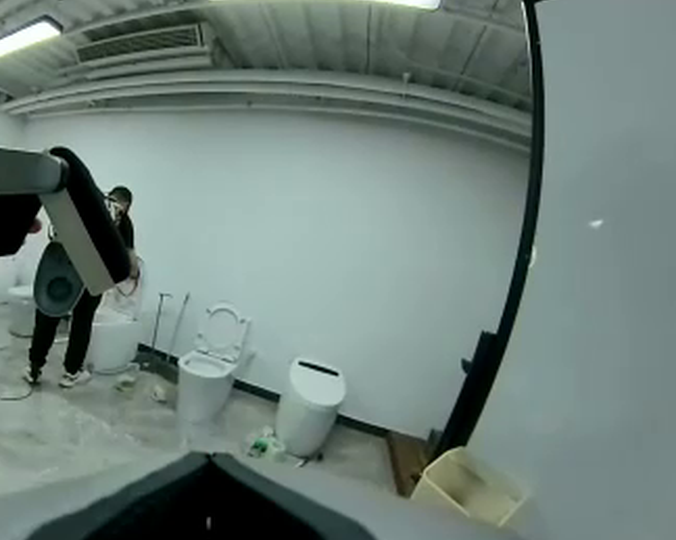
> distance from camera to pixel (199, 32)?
1854 mm
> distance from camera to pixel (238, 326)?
2171 mm
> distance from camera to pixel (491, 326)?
2648 mm
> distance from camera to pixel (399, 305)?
2642 mm
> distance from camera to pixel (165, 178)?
2612 mm
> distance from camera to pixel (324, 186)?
2646 mm
